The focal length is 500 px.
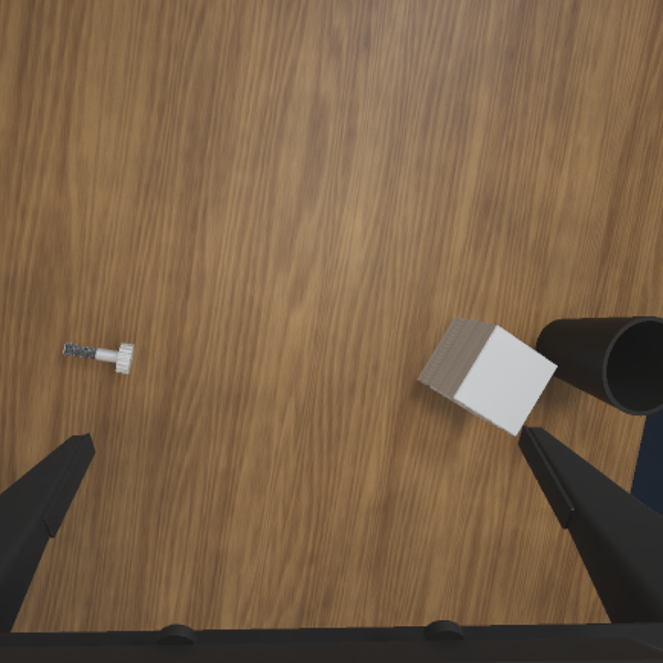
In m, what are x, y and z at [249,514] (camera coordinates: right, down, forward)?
(-0.060, 0.131, 0.357)

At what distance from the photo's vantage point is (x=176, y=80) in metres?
0.305

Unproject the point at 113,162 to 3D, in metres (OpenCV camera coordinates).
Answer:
(-0.138, -0.107, 0.302)

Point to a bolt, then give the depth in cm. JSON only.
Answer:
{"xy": [104, 355], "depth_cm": 30.3}

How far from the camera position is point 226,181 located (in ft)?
1.055

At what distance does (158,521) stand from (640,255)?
42.5cm

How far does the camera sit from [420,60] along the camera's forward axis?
0.346 m

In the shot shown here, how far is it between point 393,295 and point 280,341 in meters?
0.089

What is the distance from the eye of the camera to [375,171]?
348mm

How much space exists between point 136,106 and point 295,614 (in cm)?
37.5

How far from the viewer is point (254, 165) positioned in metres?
0.325

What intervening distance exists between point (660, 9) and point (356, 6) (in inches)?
9.65

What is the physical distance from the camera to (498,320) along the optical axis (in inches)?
15.35

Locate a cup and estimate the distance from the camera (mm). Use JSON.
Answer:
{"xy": [631, 365], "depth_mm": 375}

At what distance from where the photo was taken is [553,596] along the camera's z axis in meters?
0.439

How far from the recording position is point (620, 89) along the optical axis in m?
0.392

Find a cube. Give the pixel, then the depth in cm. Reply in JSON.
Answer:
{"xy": [488, 373], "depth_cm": 32.9}
